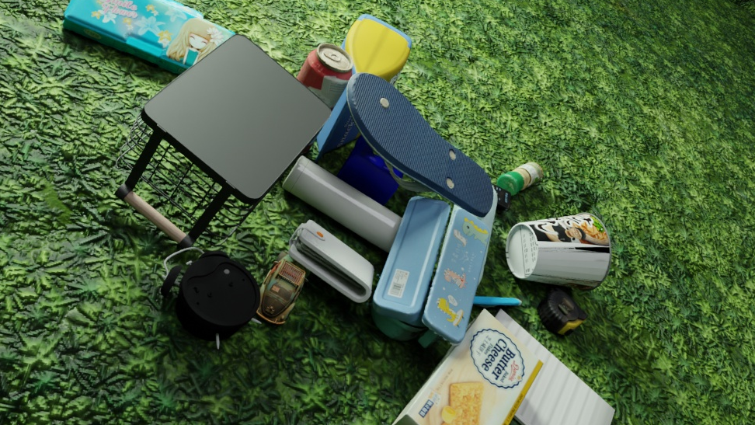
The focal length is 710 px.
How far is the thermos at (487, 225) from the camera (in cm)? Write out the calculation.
Edge pixels: (497, 192), (475, 280)
True span parallel to the image plane ≈ 13.5 cm
Span in the image = √((497 − 475)² + (280 − 192)²) = 91 px
Depth = focal length × true span / span in the image = 710 × 13.5 / 91 = 105.3 cm
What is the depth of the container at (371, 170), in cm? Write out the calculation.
Edge pixels: (348, 156), (398, 188)
True span parallel to the image plane ≈ 8.8 cm
Span in the image = √((398 − 348)² + (188 − 156)²) = 59 px
Depth = focal length × true span / span in the image = 710 × 8.8 / 59 = 105.9 cm
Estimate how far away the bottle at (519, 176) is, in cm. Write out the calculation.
Edge pixels: (499, 188), (538, 164)
True span parallel to the image plane ≈ 8.1 cm
Span in the image = √((538 − 499)² + (188 − 164)²) = 46 px
Depth = focal length × true span / span in the image = 710 × 8.1 / 46 = 125.0 cm
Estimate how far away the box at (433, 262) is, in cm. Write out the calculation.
Edge pixels: (442, 201), (402, 340)
True span parallel to the image plane ≈ 18.7 cm
Span in the image = √((442 − 402)² + (340 − 201)²) = 145 px
Depth = focal length × true span / span in the image = 710 × 18.7 / 145 = 91.6 cm
